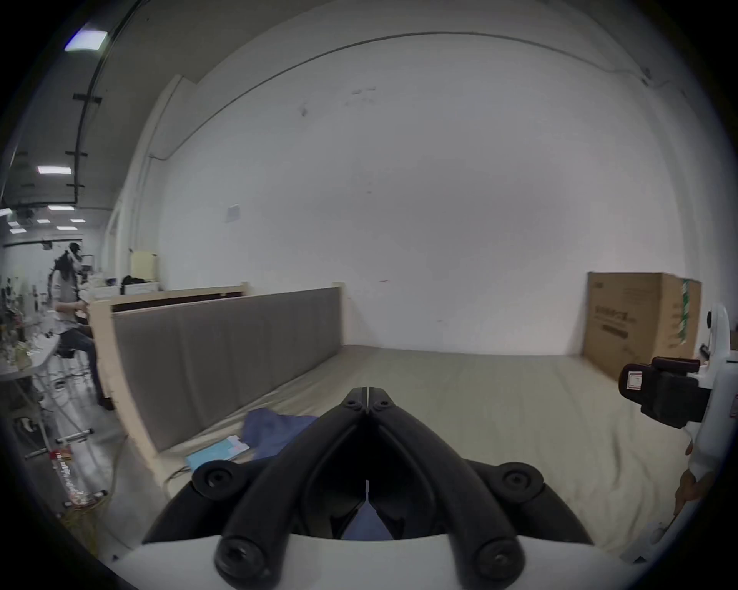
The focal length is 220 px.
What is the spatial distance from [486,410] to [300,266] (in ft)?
4.32

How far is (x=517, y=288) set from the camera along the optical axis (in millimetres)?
1015

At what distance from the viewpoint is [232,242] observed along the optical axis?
5.329ft

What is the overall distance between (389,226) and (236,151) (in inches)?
69.37

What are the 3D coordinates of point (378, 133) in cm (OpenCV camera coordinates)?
(5.6, -106.2, 116.8)

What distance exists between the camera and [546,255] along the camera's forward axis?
3.080ft

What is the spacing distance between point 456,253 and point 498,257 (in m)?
0.24

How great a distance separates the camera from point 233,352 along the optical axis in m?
0.56

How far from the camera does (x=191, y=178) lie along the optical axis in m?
1.79

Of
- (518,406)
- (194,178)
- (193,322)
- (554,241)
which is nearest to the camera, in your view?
(193,322)

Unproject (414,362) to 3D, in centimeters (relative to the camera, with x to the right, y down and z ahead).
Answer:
(22.3, 32.5, 102.4)

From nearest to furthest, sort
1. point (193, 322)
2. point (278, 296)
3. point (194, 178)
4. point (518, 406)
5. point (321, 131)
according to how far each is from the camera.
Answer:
point (193, 322), point (518, 406), point (278, 296), point (321, 131), point (194, 178)

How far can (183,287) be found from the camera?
1.92 metres

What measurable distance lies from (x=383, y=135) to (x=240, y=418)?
161.0cm

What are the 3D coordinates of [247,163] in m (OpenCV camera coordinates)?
(-1.086, -1.183, 1.524)

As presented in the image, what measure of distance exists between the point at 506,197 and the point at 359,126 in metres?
1.05

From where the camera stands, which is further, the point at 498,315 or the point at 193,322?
the point at 498,315

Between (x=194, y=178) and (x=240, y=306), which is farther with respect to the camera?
(x=194, y=178)

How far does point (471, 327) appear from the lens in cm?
111.1

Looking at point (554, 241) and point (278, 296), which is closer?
point (278, 296)

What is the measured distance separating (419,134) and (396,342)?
50.95 inches

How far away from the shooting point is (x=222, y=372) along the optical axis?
519 millimetres

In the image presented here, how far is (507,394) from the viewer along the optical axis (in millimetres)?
639
